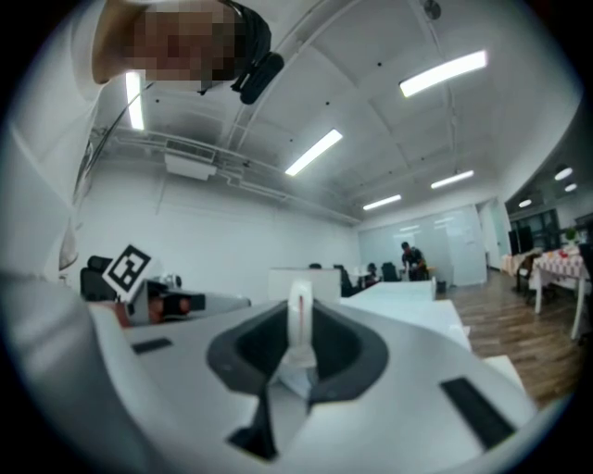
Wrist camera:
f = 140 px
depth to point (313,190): 4340 mm
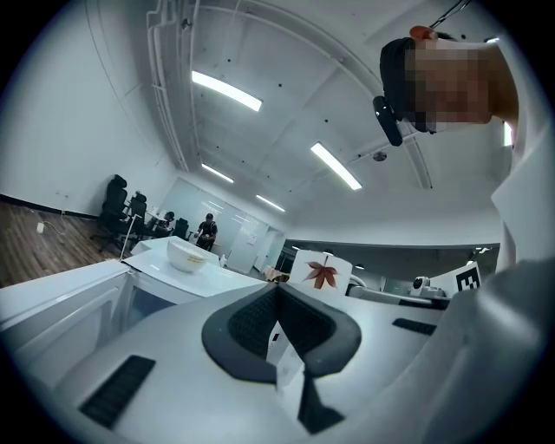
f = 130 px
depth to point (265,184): 5265 mm
